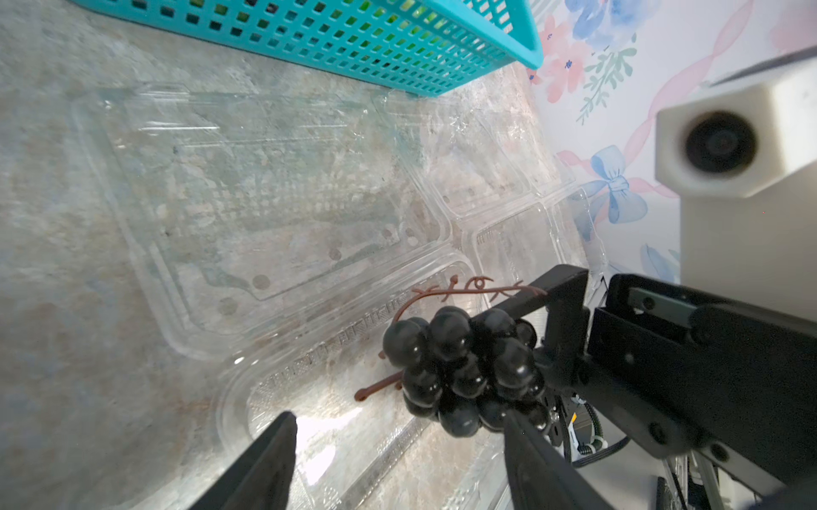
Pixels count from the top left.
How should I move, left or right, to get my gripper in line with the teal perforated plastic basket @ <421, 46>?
right

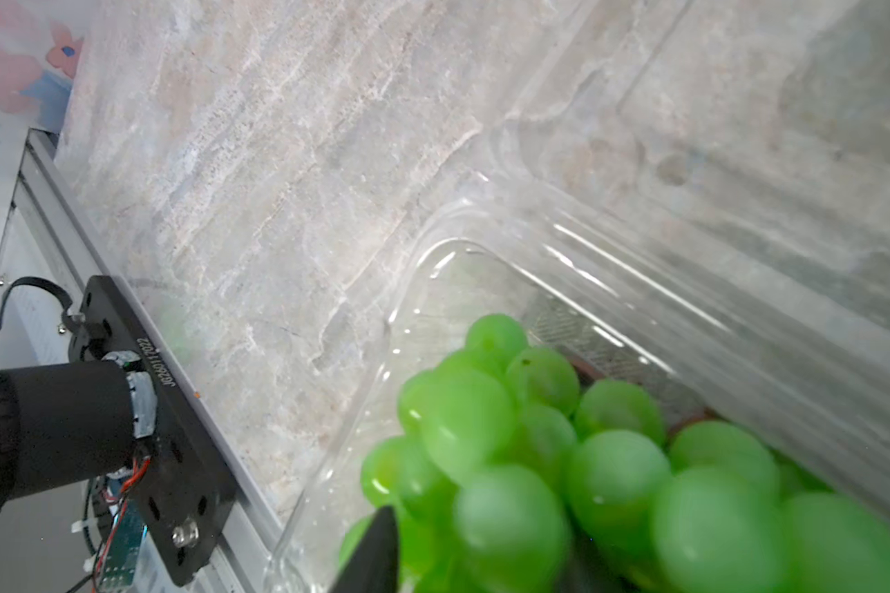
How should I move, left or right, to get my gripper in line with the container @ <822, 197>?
right

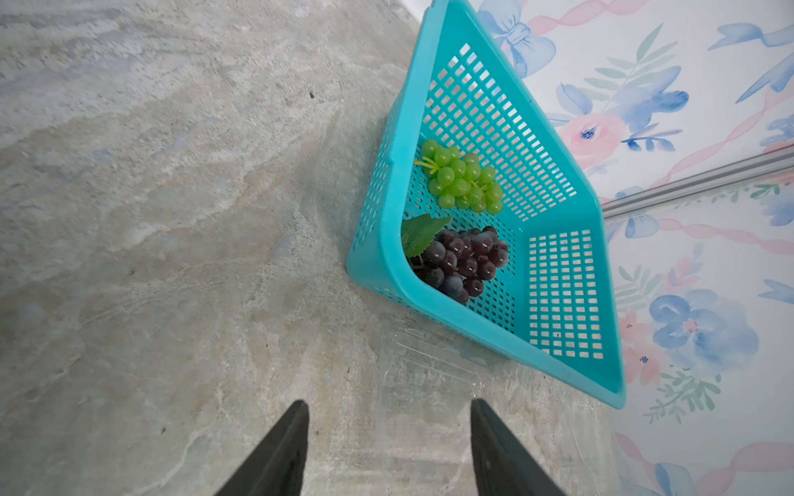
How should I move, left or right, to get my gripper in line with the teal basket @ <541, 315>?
right

